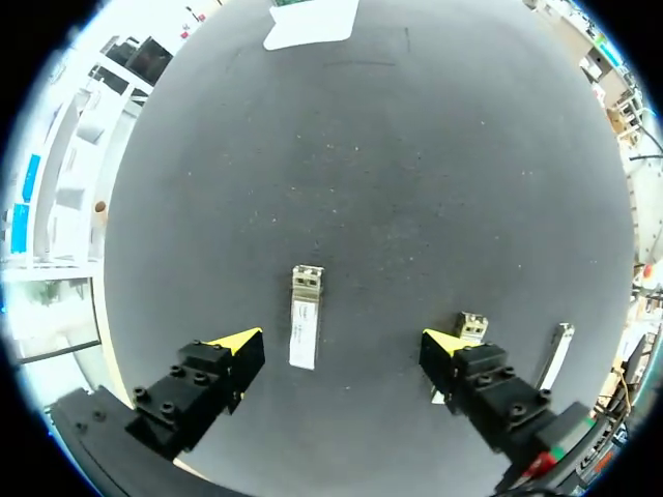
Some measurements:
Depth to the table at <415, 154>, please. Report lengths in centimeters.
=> Around 11.0 centimeters.
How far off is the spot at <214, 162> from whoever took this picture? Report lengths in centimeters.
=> 12.9 centimeters.
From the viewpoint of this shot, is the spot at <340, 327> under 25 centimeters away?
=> Yes
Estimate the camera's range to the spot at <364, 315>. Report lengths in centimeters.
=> Looks like 11.3 centimeters.
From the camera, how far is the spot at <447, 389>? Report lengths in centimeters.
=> Looks like 6.6 centimeters.
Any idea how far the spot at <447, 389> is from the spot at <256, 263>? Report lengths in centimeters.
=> My estimate is 11.7 centimeters.
